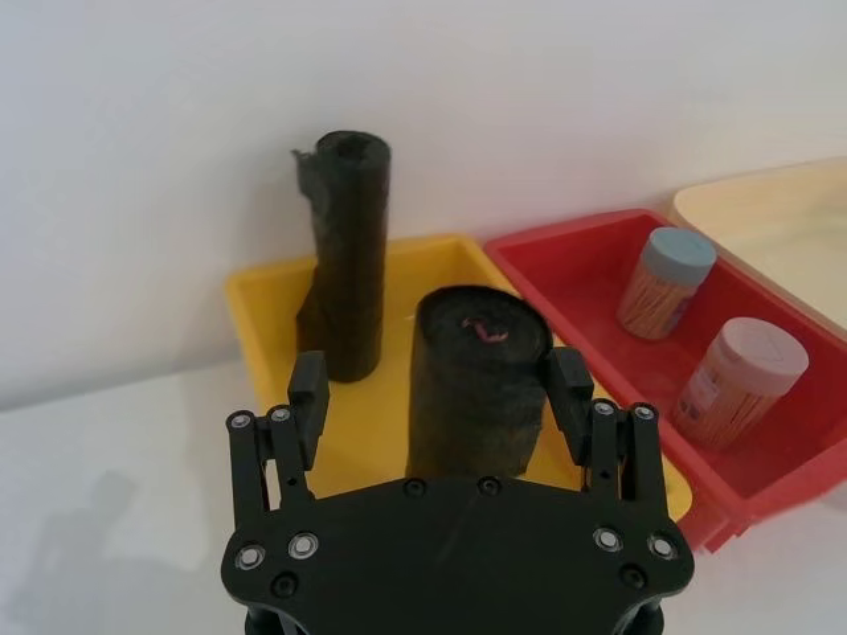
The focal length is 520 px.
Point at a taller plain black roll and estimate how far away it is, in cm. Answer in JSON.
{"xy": [346, 177], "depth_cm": 27.2}
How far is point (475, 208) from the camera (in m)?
0.385
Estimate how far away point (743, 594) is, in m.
0.294
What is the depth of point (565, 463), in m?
0.326
